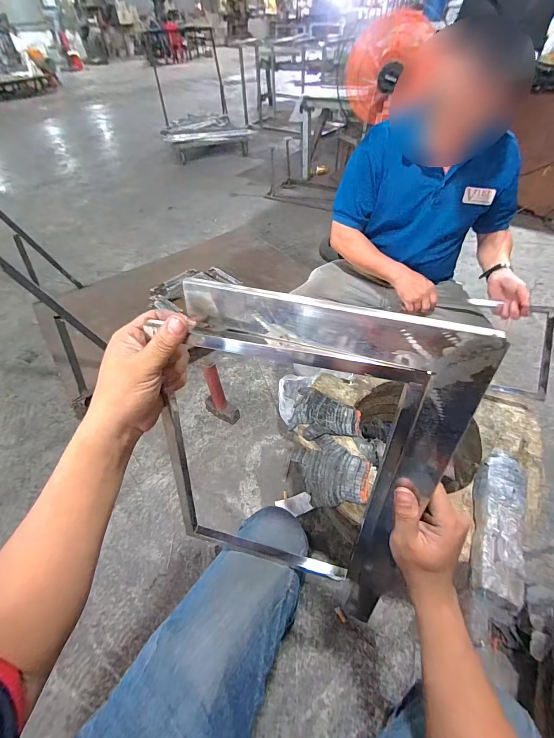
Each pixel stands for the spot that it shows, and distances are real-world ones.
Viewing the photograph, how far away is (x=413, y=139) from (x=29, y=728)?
1.64 metres

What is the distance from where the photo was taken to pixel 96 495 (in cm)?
29.8

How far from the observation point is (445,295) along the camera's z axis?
103.9cm

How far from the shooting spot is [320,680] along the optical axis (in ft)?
2.56

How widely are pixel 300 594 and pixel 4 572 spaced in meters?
0.80

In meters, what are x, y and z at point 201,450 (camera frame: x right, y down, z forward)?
(-0.276, 0.296, 1.197)

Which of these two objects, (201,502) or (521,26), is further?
(201,502)

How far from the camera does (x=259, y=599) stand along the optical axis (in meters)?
0.45

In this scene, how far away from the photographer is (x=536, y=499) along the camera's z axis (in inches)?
26.95

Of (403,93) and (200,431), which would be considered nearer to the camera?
(403,93)

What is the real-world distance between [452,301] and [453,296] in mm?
18

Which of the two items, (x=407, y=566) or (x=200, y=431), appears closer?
(x=407, y=566)

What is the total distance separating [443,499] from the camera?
330 millimetres

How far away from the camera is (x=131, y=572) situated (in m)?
0.95

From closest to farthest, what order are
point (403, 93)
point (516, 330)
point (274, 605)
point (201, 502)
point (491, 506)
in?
point (274, 605)
point (491, 506)
point (403, 93)
point (201, 502)
point (516, 330)

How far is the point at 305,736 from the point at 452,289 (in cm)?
120.0

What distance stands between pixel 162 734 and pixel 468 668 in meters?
0.33

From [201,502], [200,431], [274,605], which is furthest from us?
[200,431]

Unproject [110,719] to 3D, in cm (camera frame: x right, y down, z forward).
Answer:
(-19.3, 40.5, 37.8)

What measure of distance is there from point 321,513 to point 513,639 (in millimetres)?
527

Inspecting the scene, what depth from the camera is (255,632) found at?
428 millimetres

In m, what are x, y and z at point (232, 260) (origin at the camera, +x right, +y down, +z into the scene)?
(-0.245, -0.599, 1.817)

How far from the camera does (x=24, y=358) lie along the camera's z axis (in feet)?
5.00
